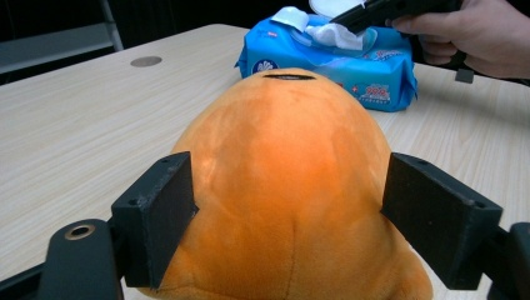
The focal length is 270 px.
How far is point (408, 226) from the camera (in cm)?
8.4
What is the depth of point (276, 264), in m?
0.083
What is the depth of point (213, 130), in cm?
10.2
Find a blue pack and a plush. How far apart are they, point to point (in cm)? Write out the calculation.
Blue pack: at (370, 71), depth ≈ 29.1 cm
Plush: at (291, 238), depth ≈ 8.3 cm
Offset across the image ≈ 15.3 cm
Depth offset = 29.1 − 8.3 = 20.8 cm
Distance = √(offset across the image² + depth offset²) = √(15.3² + 20.8²) = 25.8 cm
